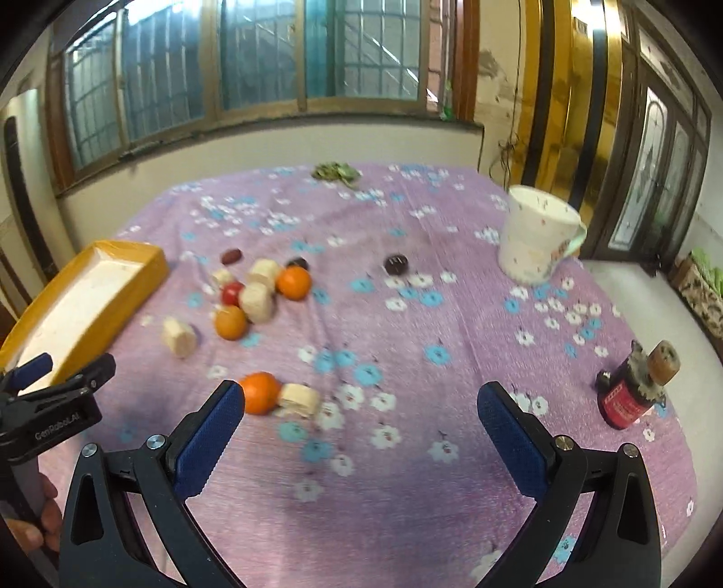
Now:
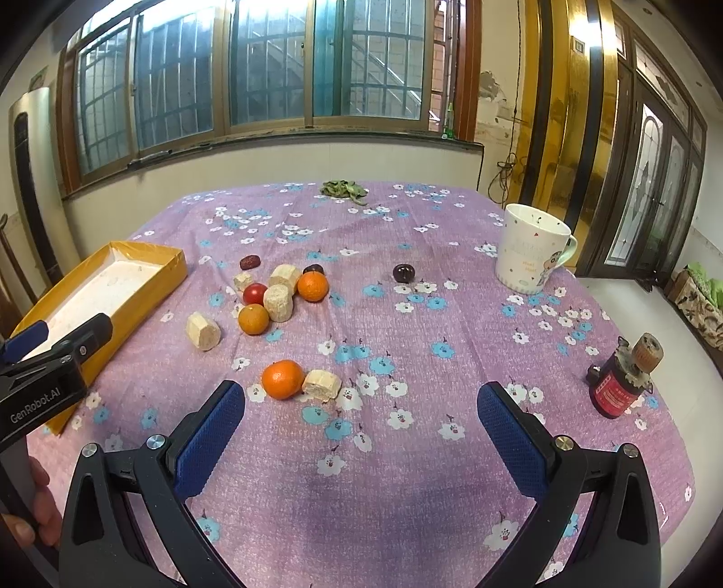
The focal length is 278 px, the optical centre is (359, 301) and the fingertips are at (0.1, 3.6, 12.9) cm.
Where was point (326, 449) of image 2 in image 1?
[303, 472]
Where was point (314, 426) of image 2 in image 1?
[291, 444]
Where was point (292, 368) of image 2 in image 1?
[267, 382]
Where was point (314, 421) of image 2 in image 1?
[291, 438]
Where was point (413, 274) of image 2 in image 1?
[406, 265]
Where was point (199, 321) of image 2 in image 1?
[172, 327]
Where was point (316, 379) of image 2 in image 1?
[291, 395]
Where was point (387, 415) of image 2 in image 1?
[371, 432]
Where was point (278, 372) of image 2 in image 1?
[252, 386]
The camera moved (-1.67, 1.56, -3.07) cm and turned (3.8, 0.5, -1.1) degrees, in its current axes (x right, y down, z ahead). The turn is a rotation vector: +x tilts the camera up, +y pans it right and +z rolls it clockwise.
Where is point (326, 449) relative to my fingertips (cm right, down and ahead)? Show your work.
In image 1: (303, 472)
Lens distortion: too large to triangulate
Depth ≈ 18.1 cm
Right of the camera ≈ -2.4 cm
Down from the camera ≈ 10.8 cm
Offset = (right, down, depth) − fingertips = (-2.4, 10.8, 18.1) − (0.1, 3.6, 12.9) = (-2.5, 7.2, 5.2) cm
Would closing now pinch that exact spot? no
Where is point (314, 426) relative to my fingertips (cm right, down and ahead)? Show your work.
In image 1: (291, 444)
Lens distortion: too large to triangulate
Depth ≈ 19.7 cm
Right of the camera ≈ -3.5 cm
Down from the camera ≈ 9.6 cm
Offset = (right, down, depth) − fingertips = (-3.5, 9.6, 19.7) − (0.1, 3.6, 12.9) = (-3.6, 6.0, 6.8) cm
Would closing now pinch that exact spot? no
